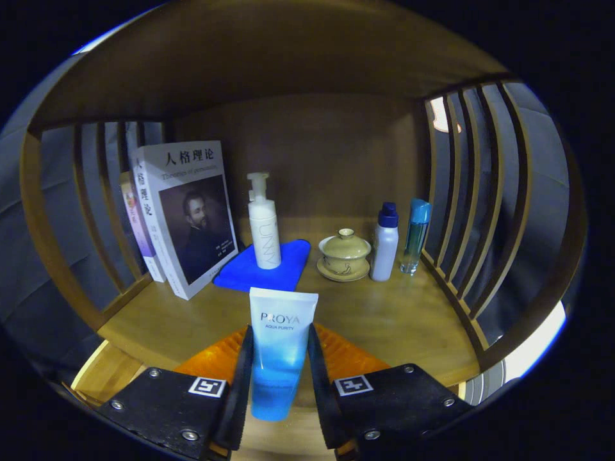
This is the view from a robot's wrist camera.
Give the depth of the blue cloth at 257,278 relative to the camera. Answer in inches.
12.2 in
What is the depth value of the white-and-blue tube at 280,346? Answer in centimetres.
11.1 cm
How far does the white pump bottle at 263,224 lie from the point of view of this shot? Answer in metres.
0.317 m
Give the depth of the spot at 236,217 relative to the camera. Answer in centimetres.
42.6 cm
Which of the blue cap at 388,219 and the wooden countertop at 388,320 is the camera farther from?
the blue cap
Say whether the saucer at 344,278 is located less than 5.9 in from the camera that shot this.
no
